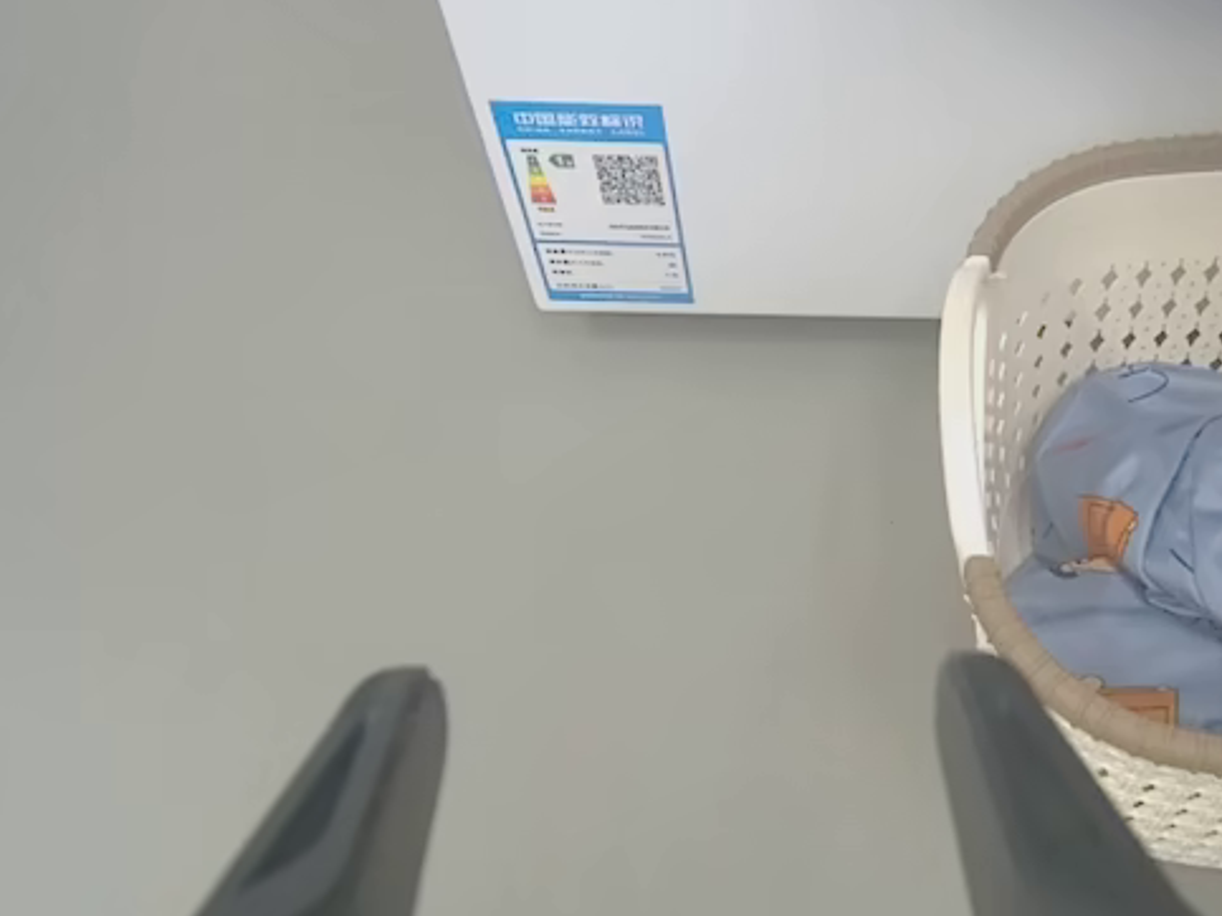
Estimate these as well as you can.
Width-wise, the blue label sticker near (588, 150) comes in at 2.5 in.
